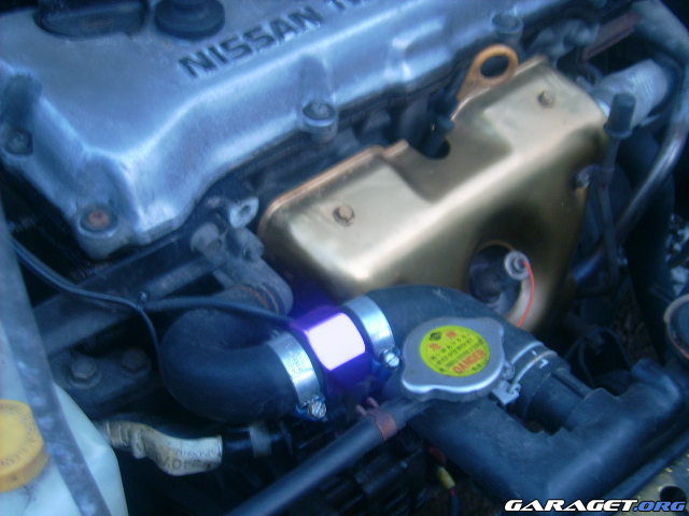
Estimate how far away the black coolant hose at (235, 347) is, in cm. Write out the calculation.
Edge pixels: (162, 378), (290, 378)
Actual size ~ 6.6 cm
Size in the image = 290 - 162 = 128 px
Focal length ~ 1100 px
Depth = focal length * actual size / size in the image = 1100 * 6.6 / 128 = 56.7 cm
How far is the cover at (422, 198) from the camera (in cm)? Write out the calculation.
Edge pixels: (282, 270), (593, 101)
Actual size ~ 22.1 cm
Size in the image = sqrt((593 - 282)**2 + (270 - 101)**2) = 354 px
Depth = focal length * actual size / size in the image = 1100 * 22.1 / 354 = 68.7 cm
